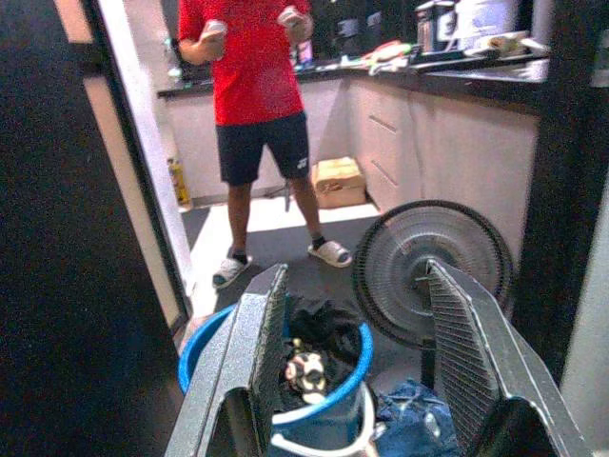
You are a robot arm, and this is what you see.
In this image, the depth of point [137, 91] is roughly 129.6 centimeters.
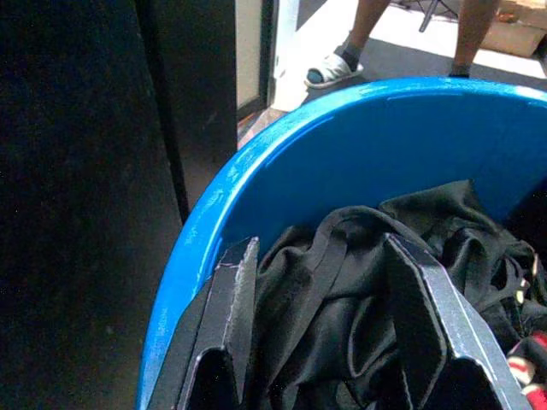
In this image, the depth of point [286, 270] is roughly 18.7 centimeters.
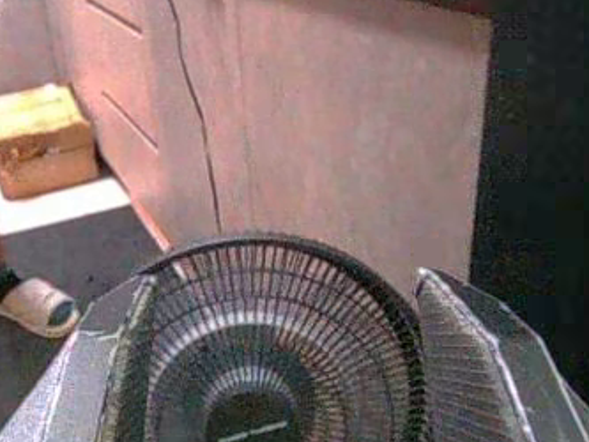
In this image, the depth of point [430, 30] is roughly 62.4 centimeters.
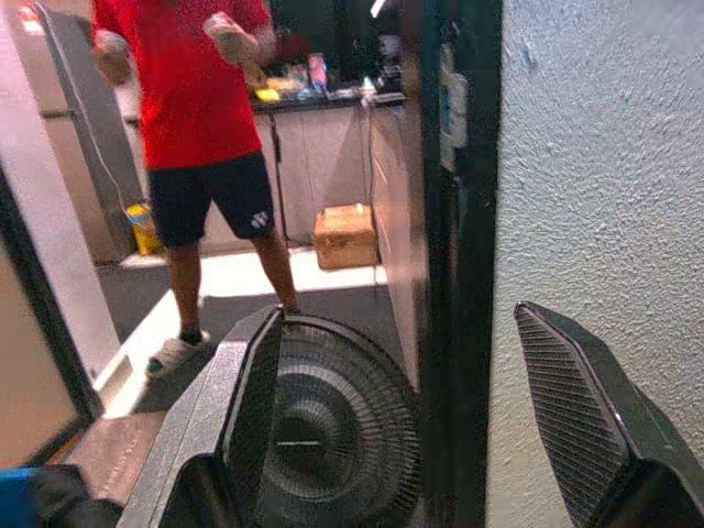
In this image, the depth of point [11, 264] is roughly 109.6 centimeters.
